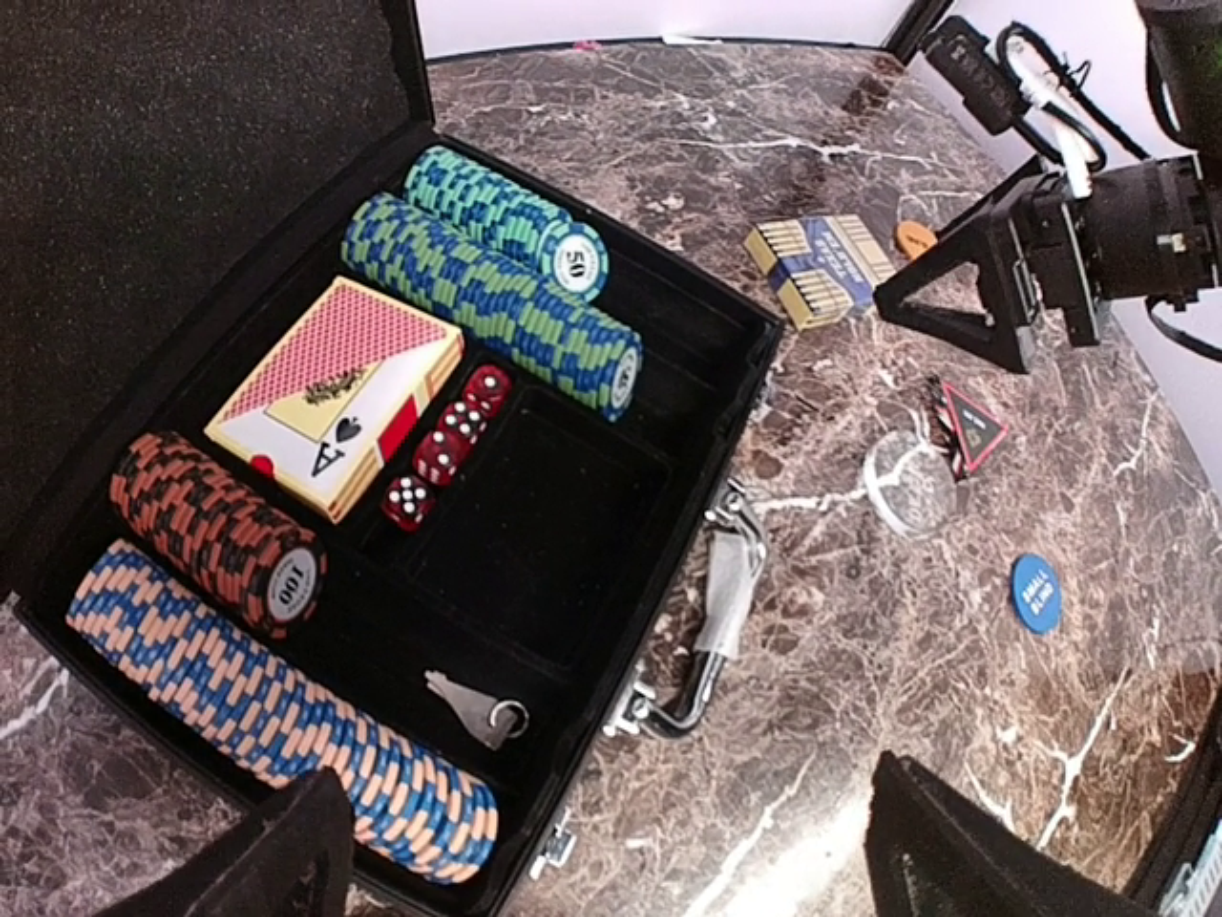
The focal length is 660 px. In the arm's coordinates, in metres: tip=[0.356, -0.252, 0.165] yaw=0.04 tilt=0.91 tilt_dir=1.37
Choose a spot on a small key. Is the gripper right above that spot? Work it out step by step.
Small key: at (493, 721)
Where the gripper would land: (499, 781)
Error right in the image ≈ 0.000 m
Error up in the image ≈ 0.022 m
Image right, in the arm's axes = (cos(yaw), sin(yaw)) = (cos(0.04), sin(0.04)) = (0.999, 0.040)
Image up, in the arm's axes = (-sin(yaw), cos(yaw)) = (-0.040, 0.999)
Move = error right × image right + error up × image up = 0.000 × (0.999, 0.040) + 0.022 × (-0.040, 0.999) = (-0.001, 0.022) m
New position = tip + move = (0.356, -0.252) + (-0.001, 0.022) = (0.355, -0.230) m
Length of the move = √((-0.001)² + 0.022²) = 0.022 m
Lined up (within 0.02 m)? 0.022 ≥ 0.02, so no
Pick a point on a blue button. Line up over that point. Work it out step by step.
Blue button: at (1037, 587)
Where the gripper would land: (499, 781)
Error right in the image ≈ 0.314 m
Error up in the image ≈ 0.082 m
Image right, in the arm's axes = (cos(yaw), sin(yaw)) = (cos(0.04), sin(0.04)) = (0.999, 0.040)
Image up, in the arm's axes = (-sin(yaw), cos(yaw)) = (-0.040, 0.999)
Move = error right × image right + error up × image up = 0.314 × (0.999, 0.040) + 0.082 × (-0.040, 0.999) = (0.310, 0.094) m
New position = tip + move = (0.356, -0.252) + (0.310, 0.094) = (0.666, -0.158) m
Length of the move = √(0.310² + 0.094²) = 0.324 m
Lined up before moving (within 0.02 m)? 0.324 ≥ 0.02, so no
